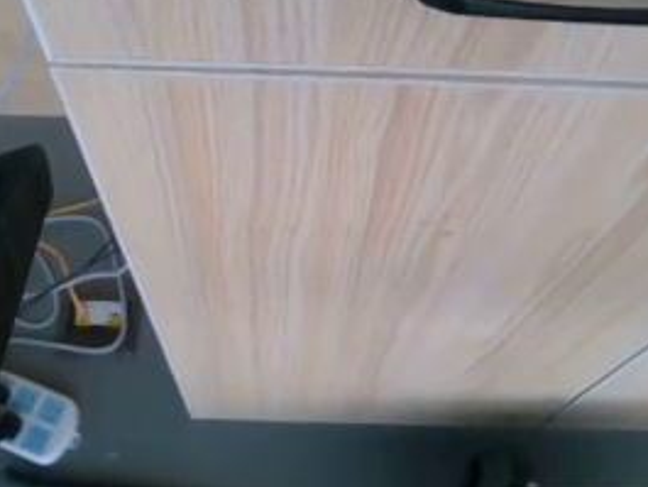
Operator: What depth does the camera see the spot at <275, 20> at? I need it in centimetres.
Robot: 33.4 cm
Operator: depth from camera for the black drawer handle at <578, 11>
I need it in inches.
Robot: 12.0 in
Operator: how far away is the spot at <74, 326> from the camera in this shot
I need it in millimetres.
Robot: 1020 mm
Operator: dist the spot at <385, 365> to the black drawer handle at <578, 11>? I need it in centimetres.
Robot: 50.7 cm
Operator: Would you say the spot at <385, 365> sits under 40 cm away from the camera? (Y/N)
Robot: N
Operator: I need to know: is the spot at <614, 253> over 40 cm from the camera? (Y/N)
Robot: Y
